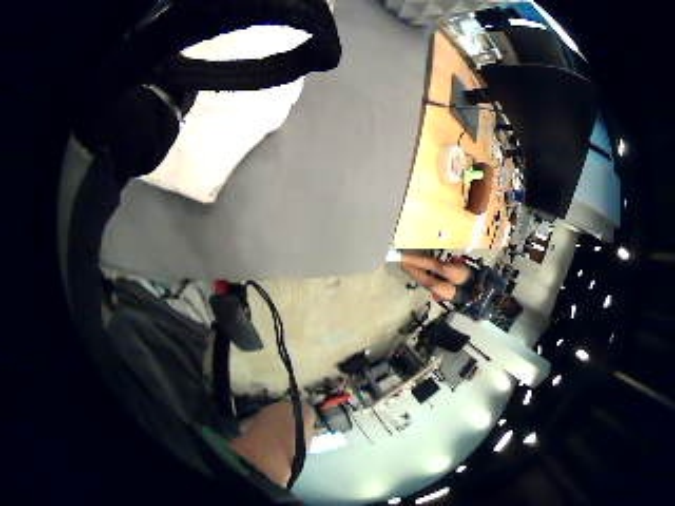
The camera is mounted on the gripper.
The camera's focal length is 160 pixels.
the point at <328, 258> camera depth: 27.7 centimeters
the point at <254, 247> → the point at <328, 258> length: 12.1 centimeters
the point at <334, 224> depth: 26.6 centimeters
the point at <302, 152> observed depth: 21.5 centimeters
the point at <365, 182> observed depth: 27.6 centimeters
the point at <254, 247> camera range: 21.5 centimeters
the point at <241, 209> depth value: 19.6 centimeters
